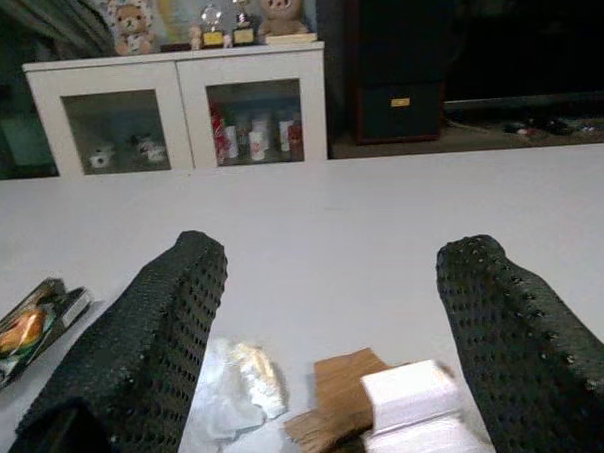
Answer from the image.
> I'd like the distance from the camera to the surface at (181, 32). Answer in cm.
Approximately 121.4 centimeters.
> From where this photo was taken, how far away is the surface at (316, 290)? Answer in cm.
Its depth is about 34.2 centimeters.
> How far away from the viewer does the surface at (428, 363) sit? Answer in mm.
Around 215 millimeters.
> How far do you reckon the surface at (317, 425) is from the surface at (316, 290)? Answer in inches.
5.4 inches
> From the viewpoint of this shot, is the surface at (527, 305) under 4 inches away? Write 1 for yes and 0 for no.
1
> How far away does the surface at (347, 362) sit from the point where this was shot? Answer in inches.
I'd estimate 10.0 inches.
